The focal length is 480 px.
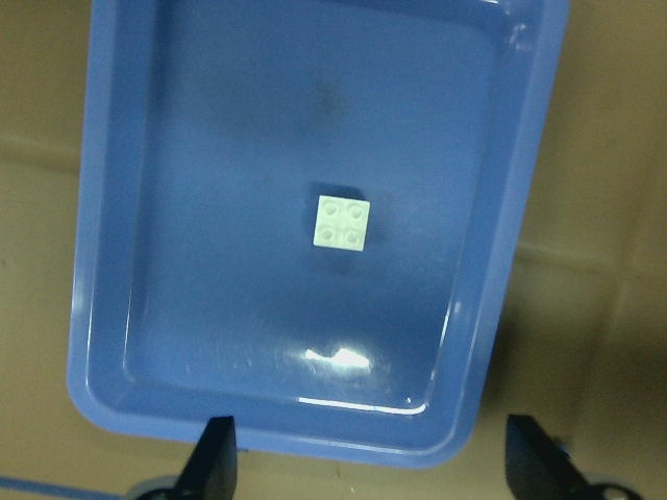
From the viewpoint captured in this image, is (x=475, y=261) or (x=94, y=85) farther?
(x=475, y=261)

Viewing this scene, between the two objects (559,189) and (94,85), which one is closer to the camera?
(94,85)

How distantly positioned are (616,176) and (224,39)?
24.3 centimetres

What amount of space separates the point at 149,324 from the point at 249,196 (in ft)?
0.333

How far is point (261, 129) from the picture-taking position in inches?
11.04

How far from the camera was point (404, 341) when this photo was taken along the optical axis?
0.995ft

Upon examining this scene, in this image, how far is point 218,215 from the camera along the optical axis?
28.8cm

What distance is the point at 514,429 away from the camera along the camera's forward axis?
0.140 metres

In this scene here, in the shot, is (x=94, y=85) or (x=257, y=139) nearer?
(x=94, y=85)

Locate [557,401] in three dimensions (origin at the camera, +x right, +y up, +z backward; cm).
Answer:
(14.3, -9.7, -31.3)

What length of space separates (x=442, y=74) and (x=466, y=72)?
0.54 inches

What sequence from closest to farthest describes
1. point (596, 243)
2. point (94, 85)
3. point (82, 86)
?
point (94, 85), point (82, 86), point (596, 243)

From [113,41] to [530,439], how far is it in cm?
26.1

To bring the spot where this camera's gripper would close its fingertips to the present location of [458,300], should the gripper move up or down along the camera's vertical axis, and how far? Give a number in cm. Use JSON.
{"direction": "up", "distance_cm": 2.7}

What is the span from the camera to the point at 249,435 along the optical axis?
1.014ft

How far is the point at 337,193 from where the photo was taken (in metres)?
0.287

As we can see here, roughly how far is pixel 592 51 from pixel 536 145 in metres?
0.065

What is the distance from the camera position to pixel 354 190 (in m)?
0.287

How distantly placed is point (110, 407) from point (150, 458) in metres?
0.048

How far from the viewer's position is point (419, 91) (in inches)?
10.96

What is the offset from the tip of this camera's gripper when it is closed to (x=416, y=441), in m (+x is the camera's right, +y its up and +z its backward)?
(0.040, -0.065, -0.153)

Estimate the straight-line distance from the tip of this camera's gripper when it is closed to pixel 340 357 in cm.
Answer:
14.5

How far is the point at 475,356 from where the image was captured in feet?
0.995

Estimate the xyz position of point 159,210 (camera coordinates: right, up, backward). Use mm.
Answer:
(-105, 24, -287)

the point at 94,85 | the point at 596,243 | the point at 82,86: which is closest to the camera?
the point at 94,85

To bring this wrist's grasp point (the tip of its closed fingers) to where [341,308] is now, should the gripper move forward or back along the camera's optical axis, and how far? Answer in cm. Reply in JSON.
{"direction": "forward", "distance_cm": 13.9}

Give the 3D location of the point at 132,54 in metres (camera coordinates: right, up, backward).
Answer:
(-0.111, 0.108, -0.264)
